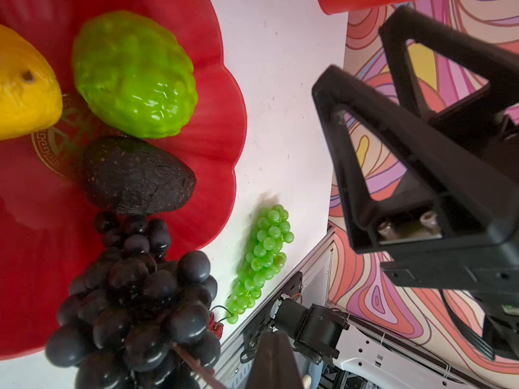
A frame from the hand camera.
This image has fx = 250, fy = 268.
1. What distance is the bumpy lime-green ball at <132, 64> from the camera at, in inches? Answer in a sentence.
Along the camera's viewing axis, the bumpy lime-green ball at <132, 64> is 5.6 in out.
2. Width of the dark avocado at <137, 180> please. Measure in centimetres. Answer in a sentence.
The width across the dark avocado at <137, 180> works out to 5.1 cm.
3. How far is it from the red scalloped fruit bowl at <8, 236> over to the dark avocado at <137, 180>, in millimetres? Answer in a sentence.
The dark avocado at <137, 180> lies at a distance from the red scalloped fruit bowl at <8, 236> of about 86 mm.
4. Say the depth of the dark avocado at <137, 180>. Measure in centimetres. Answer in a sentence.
From the viewpoint of this photo, the dark avocado at <137, 180> is 17.0 cm away.
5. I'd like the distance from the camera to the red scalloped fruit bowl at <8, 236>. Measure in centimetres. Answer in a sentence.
From where the picture was taken, the red scalloped fruit bowl at <8, 236> is about 15.9 cm away.
